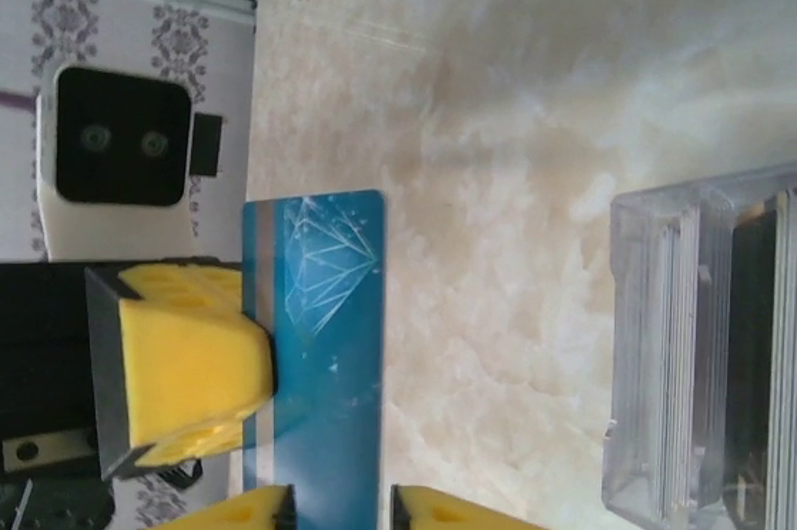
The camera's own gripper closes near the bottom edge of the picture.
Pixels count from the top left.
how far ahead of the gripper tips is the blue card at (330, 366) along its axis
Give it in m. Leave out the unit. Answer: 0.019
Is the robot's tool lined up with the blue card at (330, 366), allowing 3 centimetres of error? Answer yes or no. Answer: yes
